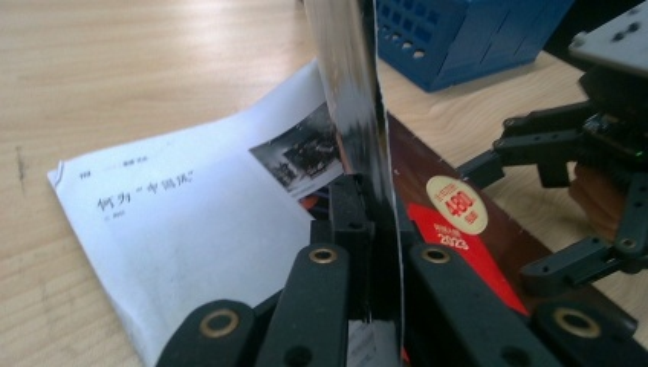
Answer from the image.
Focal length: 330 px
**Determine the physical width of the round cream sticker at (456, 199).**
roughly 4.5cm

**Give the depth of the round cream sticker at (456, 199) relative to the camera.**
Looks like 21.1cm.

